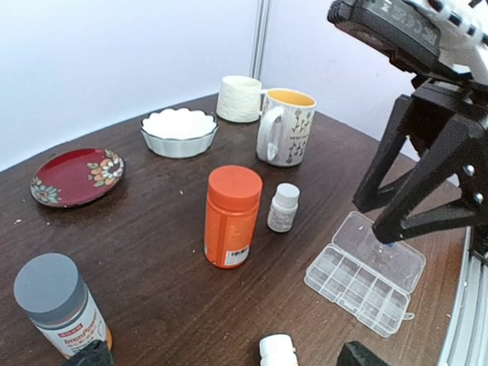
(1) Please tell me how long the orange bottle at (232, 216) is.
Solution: About 11.6 cm.
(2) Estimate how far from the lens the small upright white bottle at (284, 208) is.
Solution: About 34.9 cm.
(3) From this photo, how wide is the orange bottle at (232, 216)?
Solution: About 5.0 cm.
